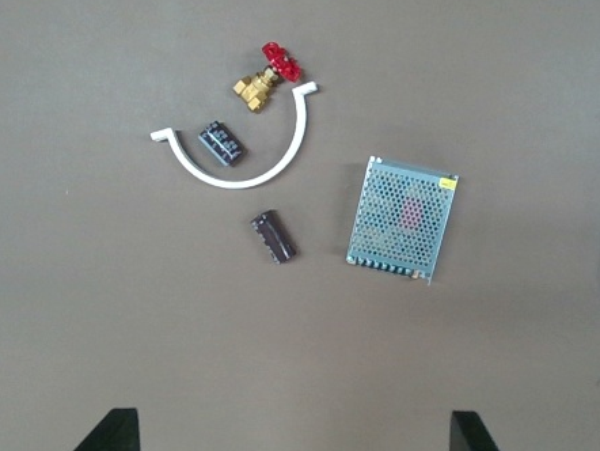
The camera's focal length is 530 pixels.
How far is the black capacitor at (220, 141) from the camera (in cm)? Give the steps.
Actual size ≈ 5.0 cm
Endpoints: (206, 127), (238, 159)
Size in the image = √((238 − 206)² + (159 − 127)²) = 45 px
Depth = focal length × actual size ÷ size in the image = 530 × 5.0 ÷ 45 = 58.9 cm
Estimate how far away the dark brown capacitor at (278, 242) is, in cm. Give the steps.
Actual size ≈ 6.4 cm
Endpoints: (260, 213), (289, 259)
Size in the image = √((289 − 260)² + (259 − 213)²) = 54 px
Depth = focal length × actual size ÷ size in the image = 530 × 6.4 ÷ 54 = 62.8 cm
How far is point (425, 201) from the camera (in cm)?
59.0
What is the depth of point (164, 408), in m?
0.687
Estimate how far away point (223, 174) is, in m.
0.632
